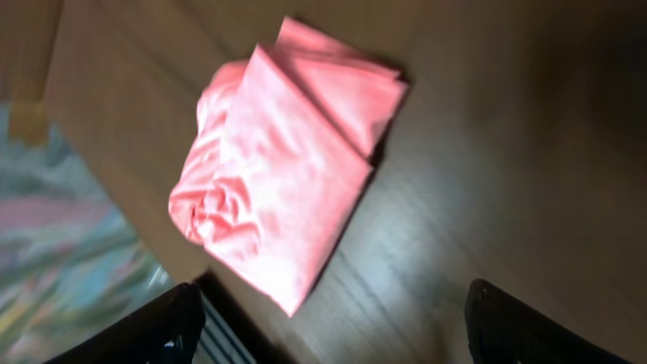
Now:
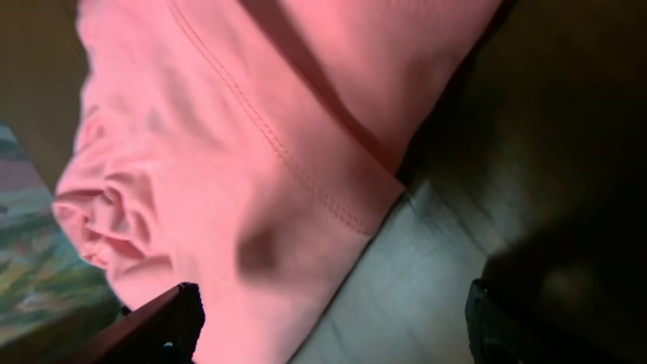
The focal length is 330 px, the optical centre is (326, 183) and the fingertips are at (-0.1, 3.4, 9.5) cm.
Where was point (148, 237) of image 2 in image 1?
[237, 212]
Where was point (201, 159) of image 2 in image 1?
[284, 164]
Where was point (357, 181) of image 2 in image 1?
[351, 169]
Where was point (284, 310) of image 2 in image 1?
[319, 236]
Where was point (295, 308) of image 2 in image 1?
[325, 232]
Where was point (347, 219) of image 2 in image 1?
[348, 186]
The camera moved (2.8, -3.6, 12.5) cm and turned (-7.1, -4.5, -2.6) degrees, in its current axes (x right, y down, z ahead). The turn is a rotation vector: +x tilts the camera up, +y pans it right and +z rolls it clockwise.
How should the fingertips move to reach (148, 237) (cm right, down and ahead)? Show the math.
Same point in image 1: (237, 212)
Lens distortion: small
Without the rotation = (237, 212) rotated by (7.1, 4.5, 2.6) degrees = (264, 167)
Shift in x = 264 - 148 = 116 px
Pixels from centre = 264 - 326 = -62 px
Depth = (focal length * move right - pixels from centre * move ahead) / shift = (330 * 2.8 - (-62) * 12.5) / 116 = (924 - (-775)) / 116 = 1699 / 116 = 14.6 cm
Right of the camera = (x - centre x) * depth / focal length = (148 - 326) * 14.6 / 330 = -7.9 cm
Down from the camera = (y - centre y) * depth / focal length = (237 - 183) * 14.6 / 330 = 2.4 cm
Offset = (right, down, depth) - fingertips = (-7.9, 2.4, 14.6) - (-0.1, 3.4, 9.5) = (-7.8, -1.0, 5.1) cm
If I closed now, would that point be between the fingertips? no
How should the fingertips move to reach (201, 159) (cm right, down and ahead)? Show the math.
Same point in image 1: (284, 164)
Lens distortion: small
Without the rotation = (284, 164) rotated by (7.1, 4.5, 2.6) degrees = (312, 121)
Shift in x = 312 - 201 = 111 px
Pixels from centre = 312 - 326 = -14 px
Depth = (focal length * move right - pixels from centre * move ahead) / shift = (330 * 2.8 - (-14) * 12.5) / 111 = (924 - (-175)) / 111 = 1099 / 111 = 9.9 cm
Right of the camera = (x - centre x) * depth / focal length = (201 - 326) * 9.9 / 330 = -3.8 cm
Down from the camera = (y - centre y) * depth / focal length = (159 - 183) * 9.9 / 330 = -0.7 cm
Offset = (right, down, depth) - fingertips = (-3.8, -0.7, 9.9) - (-0.1, 3.4, 9.5) = (-3.7, -4.1, 0.4) cm
If I closed now, would that point be between the fingertips? no
